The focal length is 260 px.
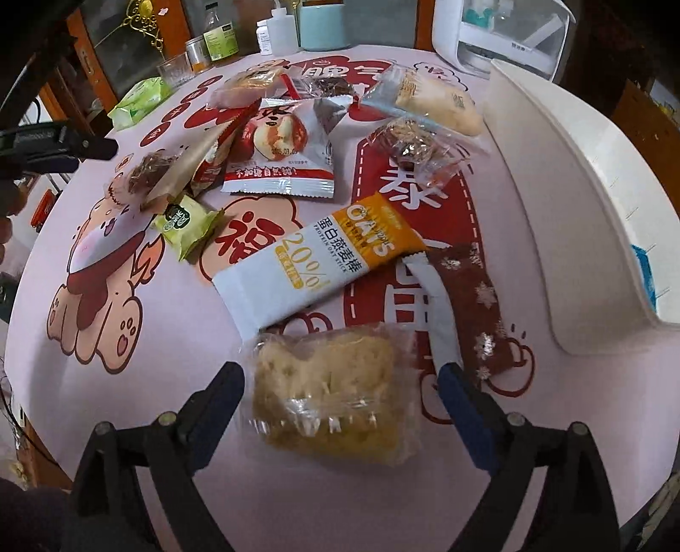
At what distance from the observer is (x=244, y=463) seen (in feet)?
0.38

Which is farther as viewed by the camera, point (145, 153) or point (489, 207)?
point (145, 153)

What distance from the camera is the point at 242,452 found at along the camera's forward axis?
11.9 centimetres

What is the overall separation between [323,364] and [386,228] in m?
0.09

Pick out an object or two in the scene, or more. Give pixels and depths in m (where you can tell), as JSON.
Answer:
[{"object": "small green packet", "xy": [187, 221], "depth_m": 0.165}, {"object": "red-and-white bun packet", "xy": [281, 149], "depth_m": 0.152}, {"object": "white tray", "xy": [565, 204]}, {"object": "dark red snowflake bar", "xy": [476, 306], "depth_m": 0.133}, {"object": "white-and-orange oat bar", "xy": [323, 263], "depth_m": 0.142}, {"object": "clear-wrapped pale yellow crispy cake", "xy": [327, 387]}]

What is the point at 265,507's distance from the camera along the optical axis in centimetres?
10.5

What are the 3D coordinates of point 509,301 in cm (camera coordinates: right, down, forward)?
(11.2, 0.6, 14.7)

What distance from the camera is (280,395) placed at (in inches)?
4.22

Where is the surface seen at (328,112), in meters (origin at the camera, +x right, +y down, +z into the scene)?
(-0.010, -0.144, 0.172)

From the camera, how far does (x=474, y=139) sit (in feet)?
0.69

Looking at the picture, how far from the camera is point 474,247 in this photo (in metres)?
0.16

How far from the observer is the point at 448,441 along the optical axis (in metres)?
0.12

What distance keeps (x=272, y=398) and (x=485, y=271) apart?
13.9cm

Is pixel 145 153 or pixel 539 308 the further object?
pixel 145 153

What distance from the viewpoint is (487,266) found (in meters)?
0.16

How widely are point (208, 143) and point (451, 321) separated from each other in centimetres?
24.6

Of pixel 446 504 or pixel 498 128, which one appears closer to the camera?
pixel 446 504

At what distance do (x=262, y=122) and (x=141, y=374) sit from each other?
7.89 inches
